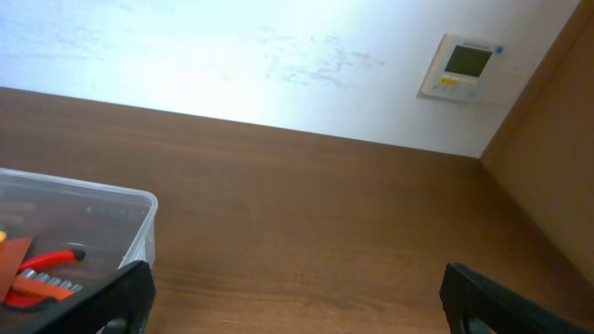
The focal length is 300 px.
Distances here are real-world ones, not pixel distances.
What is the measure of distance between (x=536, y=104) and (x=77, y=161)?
886 mm

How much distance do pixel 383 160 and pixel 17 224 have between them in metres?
0.618

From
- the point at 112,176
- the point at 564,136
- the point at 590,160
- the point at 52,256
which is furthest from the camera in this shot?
the point at 564,136

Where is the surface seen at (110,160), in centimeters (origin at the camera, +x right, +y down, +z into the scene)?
(-30.8, -1.0, 50.2)

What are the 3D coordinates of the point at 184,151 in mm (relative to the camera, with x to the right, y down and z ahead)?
(-204, -27, 558)

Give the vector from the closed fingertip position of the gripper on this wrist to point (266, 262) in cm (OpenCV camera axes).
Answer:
(-3.6, 9.3, 30.6)

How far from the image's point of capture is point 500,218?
0.578 metres

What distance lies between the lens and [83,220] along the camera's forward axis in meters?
0.361

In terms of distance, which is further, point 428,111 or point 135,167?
point 428,111

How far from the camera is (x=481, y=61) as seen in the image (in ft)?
1.993

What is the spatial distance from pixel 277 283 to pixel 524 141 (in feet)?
2.039

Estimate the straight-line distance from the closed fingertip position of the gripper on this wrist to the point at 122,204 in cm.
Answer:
30.0

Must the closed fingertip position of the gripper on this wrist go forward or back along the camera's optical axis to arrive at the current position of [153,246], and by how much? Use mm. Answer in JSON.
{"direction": "forward", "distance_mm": 251}

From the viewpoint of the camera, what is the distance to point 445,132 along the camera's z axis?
713 mm

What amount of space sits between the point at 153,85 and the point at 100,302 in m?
0.641

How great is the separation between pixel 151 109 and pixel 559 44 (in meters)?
0.846

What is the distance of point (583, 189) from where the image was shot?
0.528m

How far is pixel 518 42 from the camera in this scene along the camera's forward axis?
1.948 feet

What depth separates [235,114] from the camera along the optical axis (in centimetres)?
67.1

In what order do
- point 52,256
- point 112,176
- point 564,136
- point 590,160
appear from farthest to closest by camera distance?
point 564,136, point 590,160, point 112,176, point 52,256

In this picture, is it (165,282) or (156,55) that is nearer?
(165,282)

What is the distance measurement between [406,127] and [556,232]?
34.6cm

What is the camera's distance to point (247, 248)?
0.413 m

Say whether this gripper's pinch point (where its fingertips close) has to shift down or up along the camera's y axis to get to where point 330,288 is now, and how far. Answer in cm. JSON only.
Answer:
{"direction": "down", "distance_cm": 12.3}

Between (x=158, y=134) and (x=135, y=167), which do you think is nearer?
(x=135, y=167)

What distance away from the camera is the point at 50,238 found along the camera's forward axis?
1.204 ft

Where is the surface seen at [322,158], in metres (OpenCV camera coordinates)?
(0.059, -0.016, 0.629)
